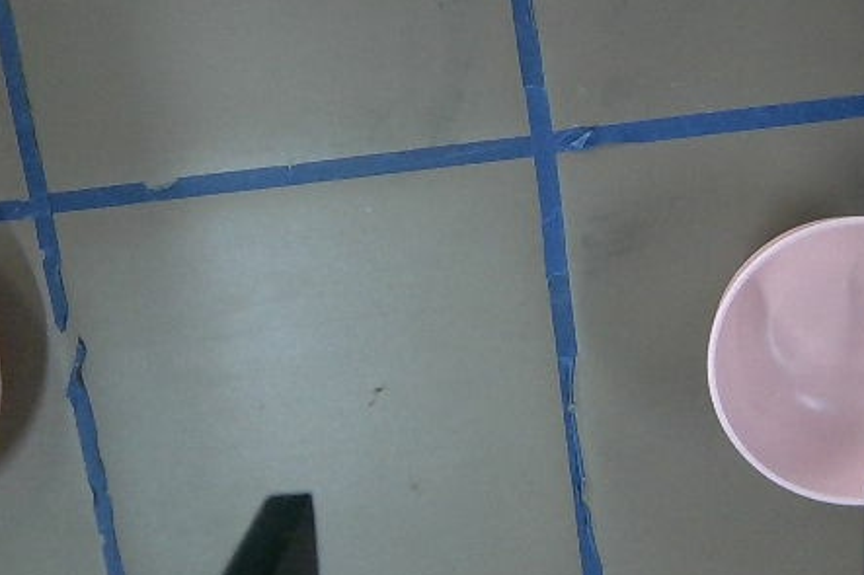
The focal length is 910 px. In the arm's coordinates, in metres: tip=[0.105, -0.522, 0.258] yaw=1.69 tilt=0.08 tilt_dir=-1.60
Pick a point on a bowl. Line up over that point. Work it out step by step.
Bowl: pixel (863, 338)
Where the gripper would land: (596, 259)
Error right in the image ≈ 0.118 m
Error up in the image ≈ -0.035 m
Image right, in the arm's axes = (cos(yaw), sin(yaw)) = (cos(1.69), sin(1.69)) = (-0.119, 0.993)
Image up, in the arm's axes = (-sin(yaw), cos(yaw)) = (-0.993, -0.119)
Move = error right × image right + error up × image up = 0.118 × (-0.119, 0.993) + (-0.035) × (-0.993, -0.119) = (0.021, 0.121) m
New position = tip + move = (0.105, -0.522) + (0.021, 0.121) = (0.126, -0.401) m
Distance to move = √(0.021² + 0.121²) = 0.123 m
Lined up already (within 0.02 m)? 0.123 ≥ 0.02, so no
